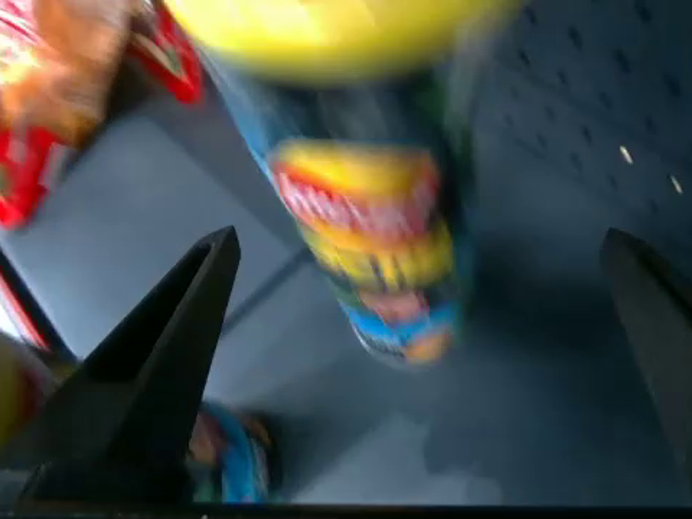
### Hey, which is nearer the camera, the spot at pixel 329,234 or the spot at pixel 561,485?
spot at pixel 329,234

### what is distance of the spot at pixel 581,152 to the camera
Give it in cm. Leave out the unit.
26.9

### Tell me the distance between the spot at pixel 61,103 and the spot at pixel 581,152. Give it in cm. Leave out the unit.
33.4

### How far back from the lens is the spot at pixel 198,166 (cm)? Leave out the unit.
34.0

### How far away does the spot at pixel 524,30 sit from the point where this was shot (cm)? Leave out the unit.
24.9

